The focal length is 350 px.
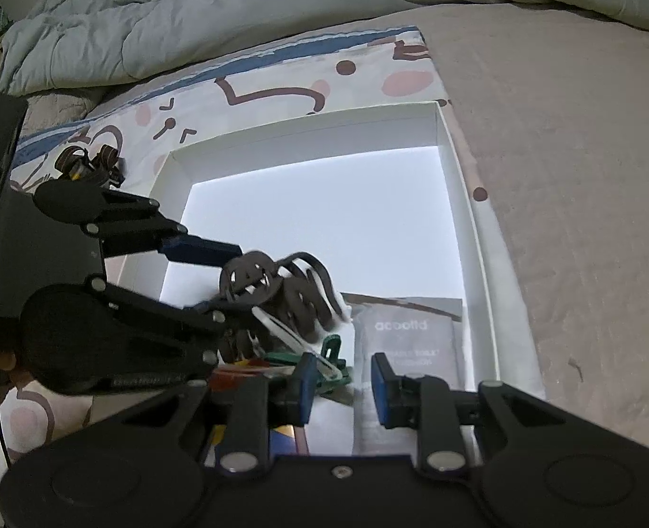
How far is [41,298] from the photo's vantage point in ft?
0.348

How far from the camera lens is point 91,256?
143 millimetres

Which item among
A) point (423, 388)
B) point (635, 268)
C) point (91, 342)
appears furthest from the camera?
point (635, 268)

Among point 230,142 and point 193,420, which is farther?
point 230,142

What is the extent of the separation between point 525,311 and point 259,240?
21.9cm

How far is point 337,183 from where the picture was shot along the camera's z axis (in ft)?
1.031

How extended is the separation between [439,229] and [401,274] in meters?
0.049

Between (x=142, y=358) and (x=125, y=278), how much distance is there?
17.5 centimetres

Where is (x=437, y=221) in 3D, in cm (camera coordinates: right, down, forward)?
(9.0, -3.4, 27.1)

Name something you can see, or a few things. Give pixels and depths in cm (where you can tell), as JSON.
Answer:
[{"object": "grey-green duvet", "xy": [243, 5], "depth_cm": 50.3}, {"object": "green clip", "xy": [333, 366]}, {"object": "box", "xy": [461, 210], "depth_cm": 23.4}, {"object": "silvery sachet", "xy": [407, 338], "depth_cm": 20.8}]

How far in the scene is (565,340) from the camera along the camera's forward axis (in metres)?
0.212

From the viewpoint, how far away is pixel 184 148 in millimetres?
329

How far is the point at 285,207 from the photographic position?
1.035ft

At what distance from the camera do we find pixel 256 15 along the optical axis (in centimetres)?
50.9

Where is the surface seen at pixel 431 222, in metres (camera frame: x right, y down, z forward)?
(0.085, -0.033, 0.271)

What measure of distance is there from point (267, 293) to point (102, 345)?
0.377 ft

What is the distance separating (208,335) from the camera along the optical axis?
0.521 feet

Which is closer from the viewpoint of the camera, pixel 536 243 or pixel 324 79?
pixel 536 243
